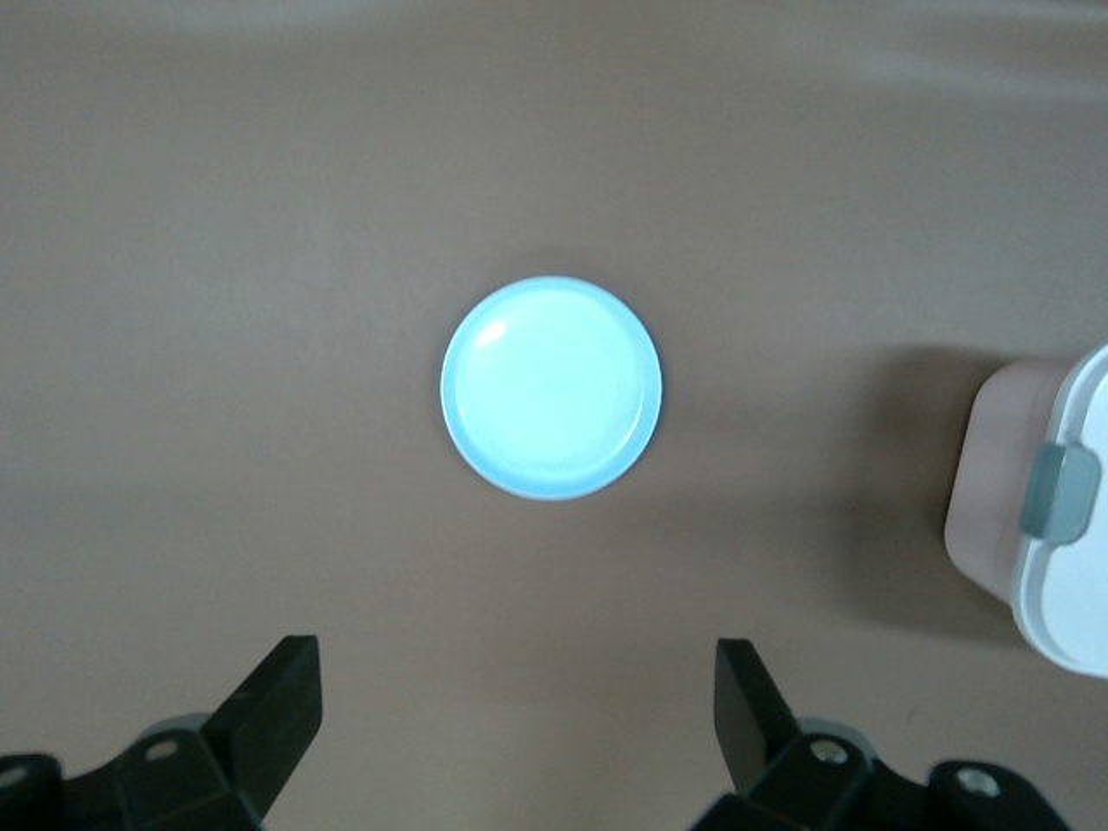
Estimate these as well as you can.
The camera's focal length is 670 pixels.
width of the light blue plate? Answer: approx. 18.6 centimetres
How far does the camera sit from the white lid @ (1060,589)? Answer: approx. 44.3 centimetres
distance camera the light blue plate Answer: approx. 57.6 centimetres
